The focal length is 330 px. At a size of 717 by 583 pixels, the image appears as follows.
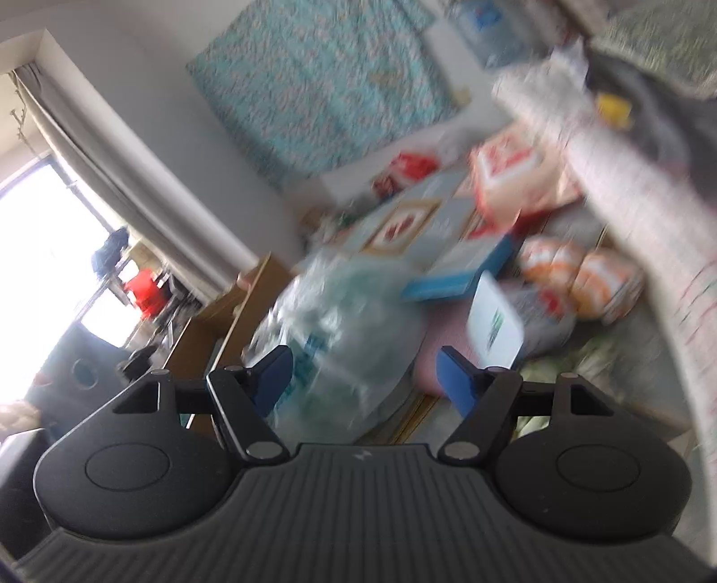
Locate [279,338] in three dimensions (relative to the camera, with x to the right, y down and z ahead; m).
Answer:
(-0.083, 0.057, 0.315)

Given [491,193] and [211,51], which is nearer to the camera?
[491,193]

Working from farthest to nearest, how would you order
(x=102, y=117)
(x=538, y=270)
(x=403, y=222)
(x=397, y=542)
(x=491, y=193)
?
1. (x=102, y=117)
2. (x=403, y=222)
3. (x=491, y=193)
4. (x=538, y=270)
5. (x=397, y=542)

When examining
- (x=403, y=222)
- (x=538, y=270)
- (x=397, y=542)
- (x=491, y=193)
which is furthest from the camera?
(x=403, y=222)

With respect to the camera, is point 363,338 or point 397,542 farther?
point 363,338

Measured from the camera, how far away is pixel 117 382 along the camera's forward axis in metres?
2.038

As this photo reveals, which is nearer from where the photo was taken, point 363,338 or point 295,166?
point 363,338

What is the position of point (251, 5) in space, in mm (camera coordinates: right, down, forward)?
(-614, -1485, 1271)

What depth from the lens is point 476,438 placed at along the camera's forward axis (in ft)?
0.198

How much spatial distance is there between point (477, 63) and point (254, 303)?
5.182 ft

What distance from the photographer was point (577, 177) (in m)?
0.272

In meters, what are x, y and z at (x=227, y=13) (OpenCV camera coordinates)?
(-0.810, -1.572, 1.374)

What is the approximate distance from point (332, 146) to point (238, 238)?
731mm

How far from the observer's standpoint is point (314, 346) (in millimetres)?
299

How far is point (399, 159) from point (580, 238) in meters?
1.580

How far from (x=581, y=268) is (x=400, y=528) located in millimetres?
233

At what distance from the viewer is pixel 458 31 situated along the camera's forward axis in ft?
4.094

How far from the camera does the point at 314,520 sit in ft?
0.132

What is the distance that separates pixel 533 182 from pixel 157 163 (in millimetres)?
1836

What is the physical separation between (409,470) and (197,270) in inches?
74.88

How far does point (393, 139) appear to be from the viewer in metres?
1.674

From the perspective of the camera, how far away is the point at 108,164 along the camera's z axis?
1.448m

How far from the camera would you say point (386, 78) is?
1.492 meters
